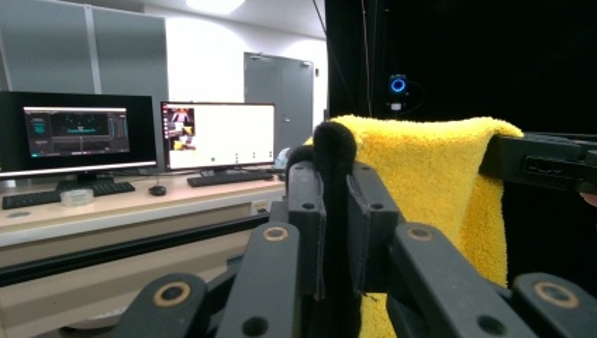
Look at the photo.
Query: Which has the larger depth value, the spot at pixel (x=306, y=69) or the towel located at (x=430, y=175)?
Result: spot at pixel (x=306, y=69)
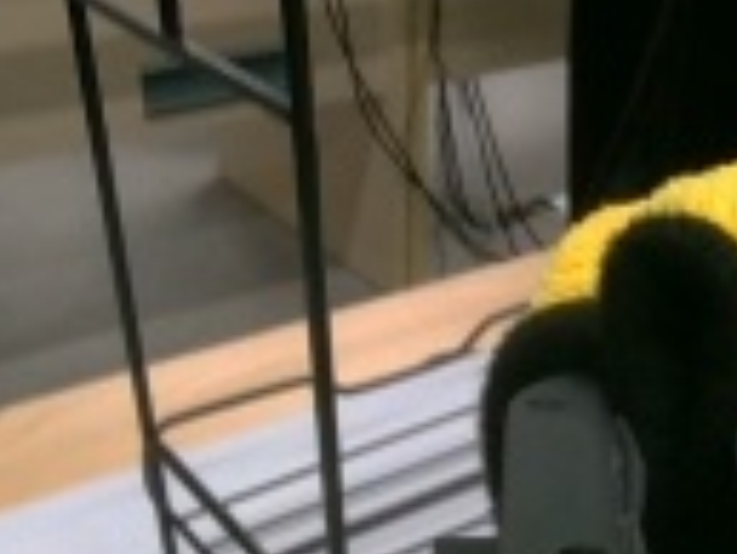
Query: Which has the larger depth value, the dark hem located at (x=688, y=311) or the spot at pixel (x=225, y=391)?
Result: spot at pixel (x=225, y=391)
